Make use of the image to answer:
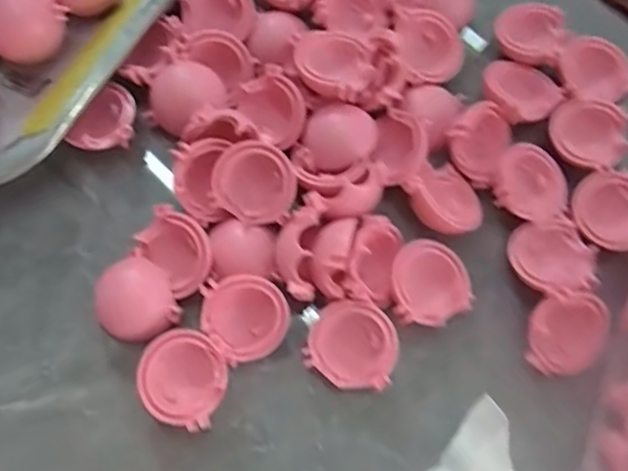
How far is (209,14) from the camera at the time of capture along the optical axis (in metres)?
0.240

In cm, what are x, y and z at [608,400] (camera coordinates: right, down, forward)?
(10.0, 5.6, 20.0)

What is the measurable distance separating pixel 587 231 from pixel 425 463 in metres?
0.105

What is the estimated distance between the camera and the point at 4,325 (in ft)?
0.678

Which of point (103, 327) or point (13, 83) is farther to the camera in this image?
point (13, 83)

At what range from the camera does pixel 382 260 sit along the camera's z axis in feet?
0.707

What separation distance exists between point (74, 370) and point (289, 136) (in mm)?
115

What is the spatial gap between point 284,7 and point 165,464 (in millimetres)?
179

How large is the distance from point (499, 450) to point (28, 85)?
0.733 feet

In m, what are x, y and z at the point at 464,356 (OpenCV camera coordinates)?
(0.056, 0.045, 0.218)

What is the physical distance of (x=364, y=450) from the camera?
0.205 metres

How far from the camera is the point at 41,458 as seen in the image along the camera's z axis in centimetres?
19.5

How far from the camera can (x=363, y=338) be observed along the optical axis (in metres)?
0.206

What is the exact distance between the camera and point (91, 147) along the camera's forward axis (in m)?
0.216

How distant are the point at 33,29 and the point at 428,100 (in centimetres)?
15.6

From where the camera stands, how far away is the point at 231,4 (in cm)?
23.9

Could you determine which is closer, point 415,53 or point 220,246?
point 220,246

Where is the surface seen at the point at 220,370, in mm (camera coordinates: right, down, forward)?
(-31, 45, 195)

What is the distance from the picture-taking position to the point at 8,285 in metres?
0.212

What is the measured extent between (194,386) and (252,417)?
23 mm
